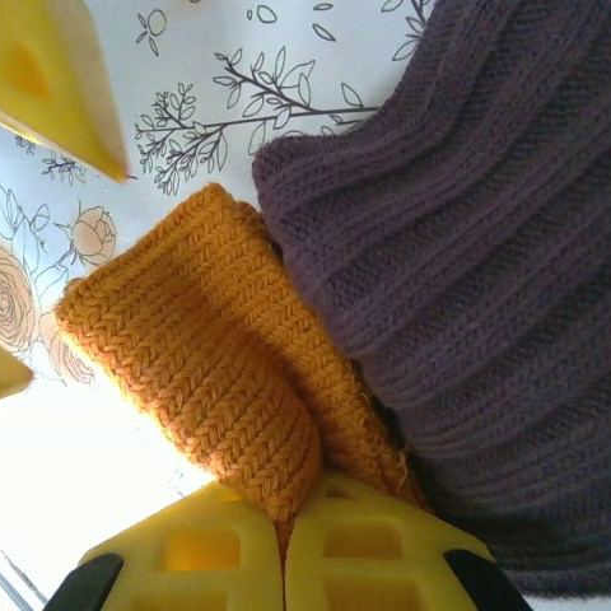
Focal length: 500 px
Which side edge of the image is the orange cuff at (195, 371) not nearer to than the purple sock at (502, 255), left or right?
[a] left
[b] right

[b]

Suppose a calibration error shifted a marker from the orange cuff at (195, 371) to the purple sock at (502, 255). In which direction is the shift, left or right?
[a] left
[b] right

[b]

